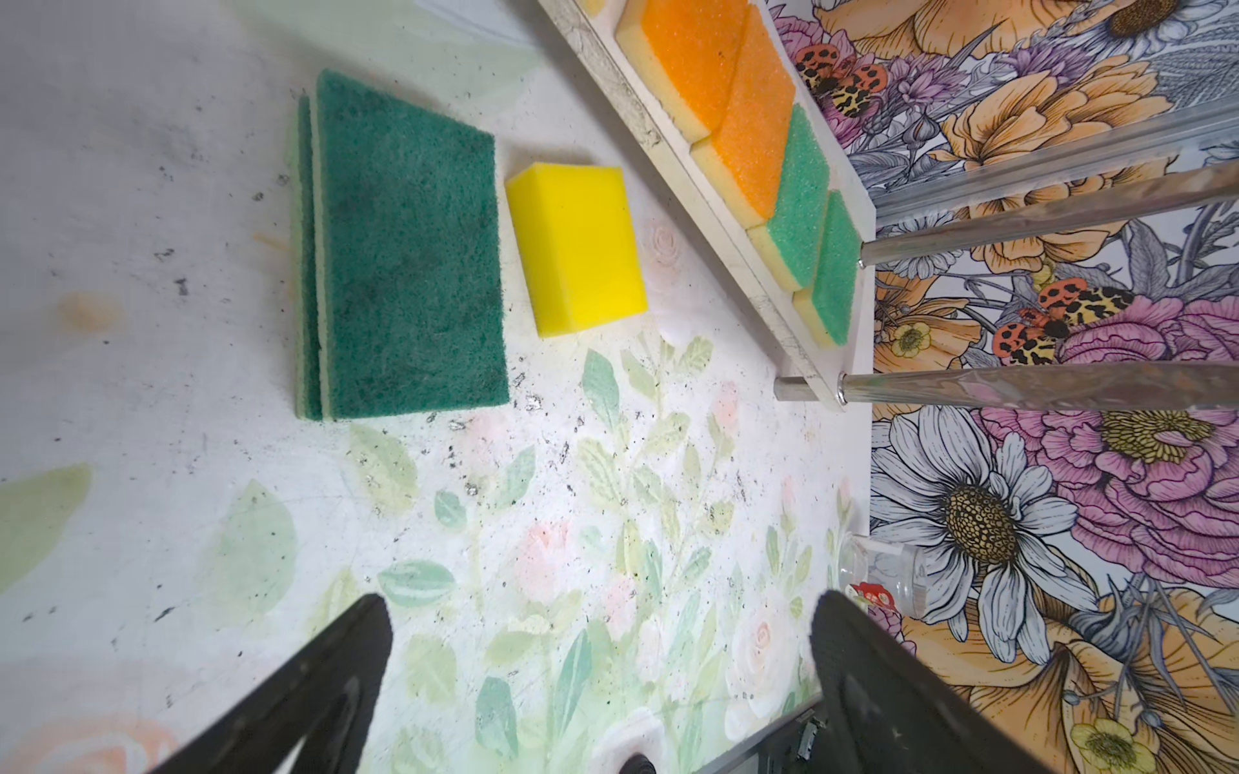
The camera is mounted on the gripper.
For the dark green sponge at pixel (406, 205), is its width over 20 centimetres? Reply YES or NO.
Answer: NO
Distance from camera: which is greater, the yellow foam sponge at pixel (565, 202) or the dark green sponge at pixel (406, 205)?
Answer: yellow foam sponge
